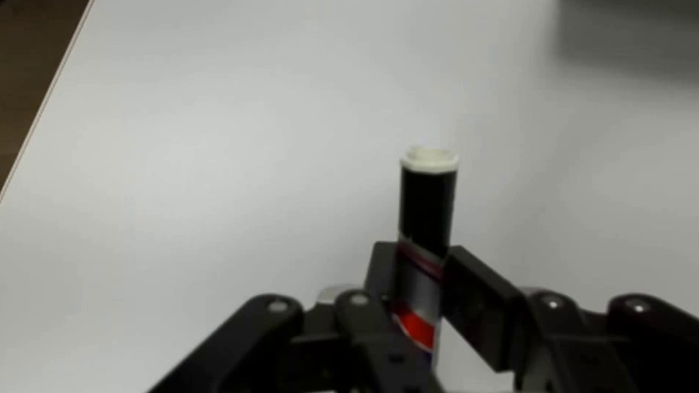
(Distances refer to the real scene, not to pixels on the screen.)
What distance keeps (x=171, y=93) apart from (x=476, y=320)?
0.176 meters

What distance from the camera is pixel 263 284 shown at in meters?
0.268

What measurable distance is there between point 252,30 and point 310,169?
65 millimetres

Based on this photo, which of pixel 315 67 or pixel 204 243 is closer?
pixel 315 67

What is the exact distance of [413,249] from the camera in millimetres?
158

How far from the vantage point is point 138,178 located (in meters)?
0.261

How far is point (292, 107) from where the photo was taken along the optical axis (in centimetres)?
23.9

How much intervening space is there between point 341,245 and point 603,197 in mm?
115

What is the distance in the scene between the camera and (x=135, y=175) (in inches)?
10.28

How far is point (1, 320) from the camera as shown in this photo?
302mm

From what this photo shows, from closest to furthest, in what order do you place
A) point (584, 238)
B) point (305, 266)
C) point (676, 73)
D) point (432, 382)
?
point (432, 382) → point (676, 73) → point (584, 238) → point (305, 266)

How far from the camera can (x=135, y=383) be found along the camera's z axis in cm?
29.9

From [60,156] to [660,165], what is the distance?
0.273 meters

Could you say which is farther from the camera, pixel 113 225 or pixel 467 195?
pixel 113 225

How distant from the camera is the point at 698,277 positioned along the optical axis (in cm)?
23.4

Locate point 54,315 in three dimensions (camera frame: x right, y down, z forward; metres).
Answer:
(-0.167, 0.067, 0.294)

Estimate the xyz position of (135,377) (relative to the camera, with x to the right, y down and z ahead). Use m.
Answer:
(-0.122, 0.104, 0.298)

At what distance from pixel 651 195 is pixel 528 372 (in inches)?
6.30

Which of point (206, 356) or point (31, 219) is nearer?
point (206, 356)

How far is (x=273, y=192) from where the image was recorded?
25.3cm

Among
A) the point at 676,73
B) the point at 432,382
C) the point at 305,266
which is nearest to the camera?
the point at 432,382

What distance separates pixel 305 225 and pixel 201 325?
0.275 feet

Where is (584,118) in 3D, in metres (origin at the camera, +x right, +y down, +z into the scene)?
(0.094, -0.031, 0.222)
